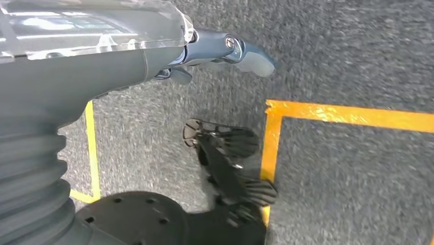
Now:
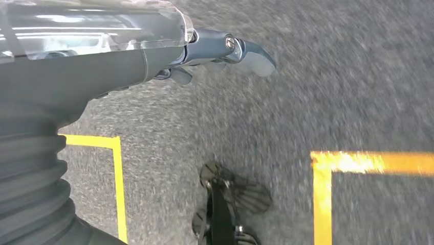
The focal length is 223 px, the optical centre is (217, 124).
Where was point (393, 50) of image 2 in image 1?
out of view
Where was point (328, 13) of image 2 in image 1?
out of view
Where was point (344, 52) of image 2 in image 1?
out of view
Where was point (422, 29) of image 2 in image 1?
out of view
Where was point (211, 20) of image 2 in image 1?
out of view
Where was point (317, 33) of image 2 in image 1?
out of view
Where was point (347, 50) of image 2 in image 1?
out of view
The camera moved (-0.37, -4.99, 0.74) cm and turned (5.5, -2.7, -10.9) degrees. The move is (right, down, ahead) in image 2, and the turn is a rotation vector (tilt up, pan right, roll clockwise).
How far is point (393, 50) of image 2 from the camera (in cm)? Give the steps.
In image 1: out of view, so can't triangulate
Depth by eye: about 31.8 cm
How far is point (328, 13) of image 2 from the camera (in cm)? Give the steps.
In image 1: out of view, so can't triangulate
Depth by eye: about 34.9 cm
